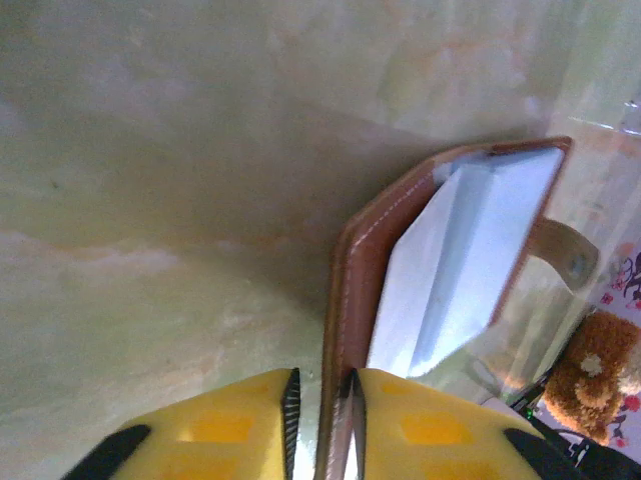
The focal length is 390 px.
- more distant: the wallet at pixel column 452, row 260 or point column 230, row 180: The wallet at pixel column 452, row 260.
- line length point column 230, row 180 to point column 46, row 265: 3.5 centimetres.
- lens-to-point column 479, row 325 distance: 18.5 centimetres.
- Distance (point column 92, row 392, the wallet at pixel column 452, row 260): 11.1 centimetres.
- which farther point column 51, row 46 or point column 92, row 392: Point column 92, row 392.
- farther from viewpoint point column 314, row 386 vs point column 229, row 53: Point column 314, row 386.
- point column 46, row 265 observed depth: 6.4 centimetres.
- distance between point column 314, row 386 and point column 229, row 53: 11.2 centimetres.
